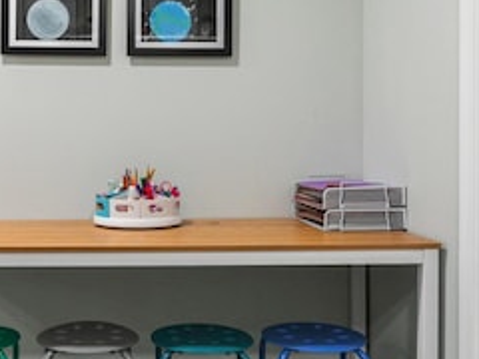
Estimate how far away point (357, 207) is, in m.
2.193
